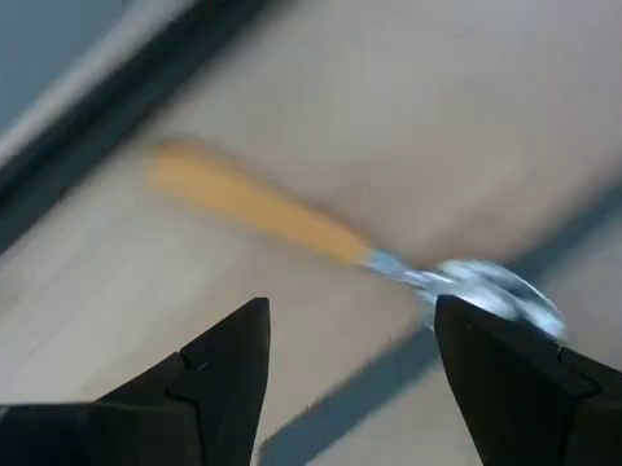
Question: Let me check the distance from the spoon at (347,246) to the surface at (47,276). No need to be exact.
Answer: 12 cm

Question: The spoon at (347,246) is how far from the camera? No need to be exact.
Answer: 18 cm

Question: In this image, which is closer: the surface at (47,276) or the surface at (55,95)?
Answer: the surface at (55,95)

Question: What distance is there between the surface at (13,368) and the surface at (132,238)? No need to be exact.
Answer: 8 cm

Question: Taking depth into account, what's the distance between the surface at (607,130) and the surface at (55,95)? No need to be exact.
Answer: 21 cm

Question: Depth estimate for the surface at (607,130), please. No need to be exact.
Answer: 17 cm

